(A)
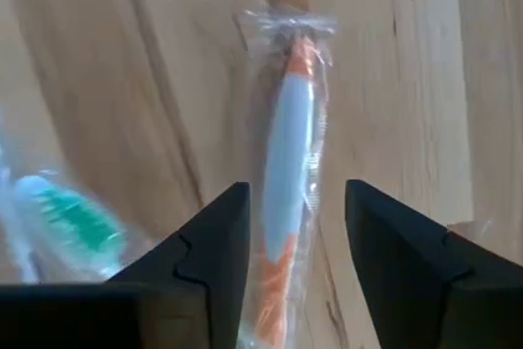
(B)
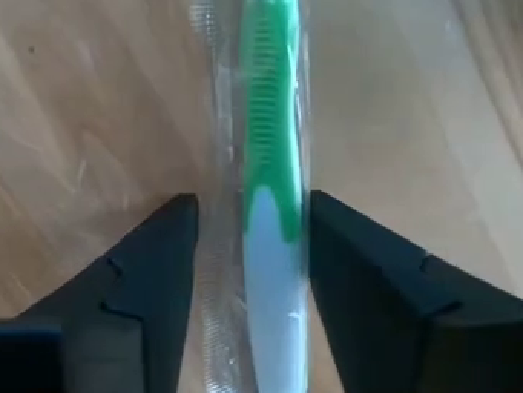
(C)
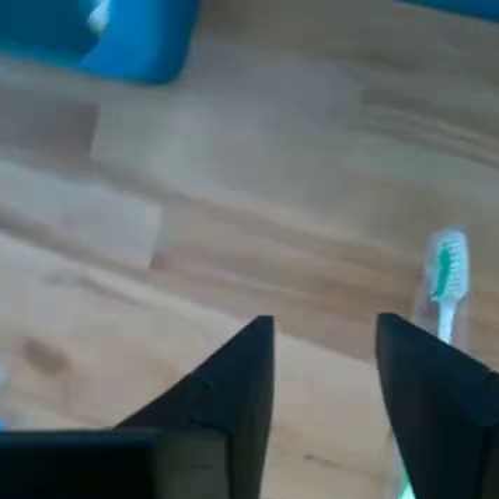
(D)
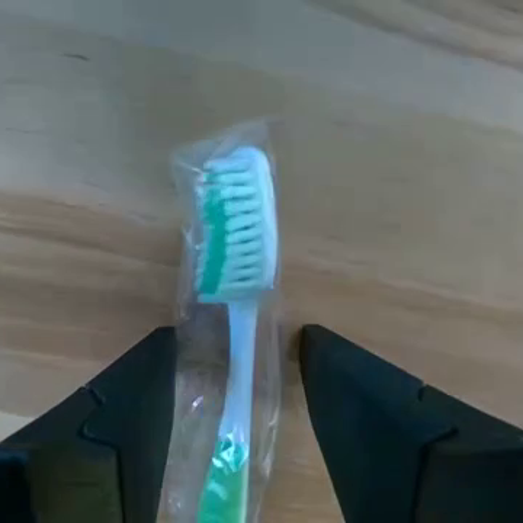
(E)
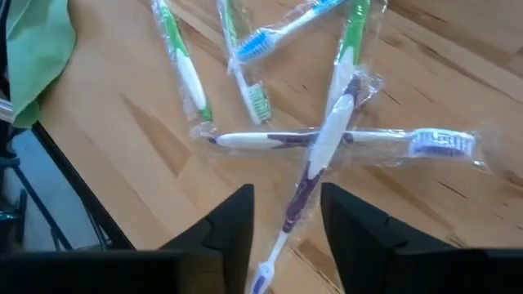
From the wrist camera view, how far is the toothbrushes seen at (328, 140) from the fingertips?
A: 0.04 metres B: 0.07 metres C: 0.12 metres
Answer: B
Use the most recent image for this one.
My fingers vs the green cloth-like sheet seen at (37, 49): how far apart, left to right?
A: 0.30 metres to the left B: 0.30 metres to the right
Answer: A
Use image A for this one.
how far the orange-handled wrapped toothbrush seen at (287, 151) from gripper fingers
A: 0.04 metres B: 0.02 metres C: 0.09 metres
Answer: B
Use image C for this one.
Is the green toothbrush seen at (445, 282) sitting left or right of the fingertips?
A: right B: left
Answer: A
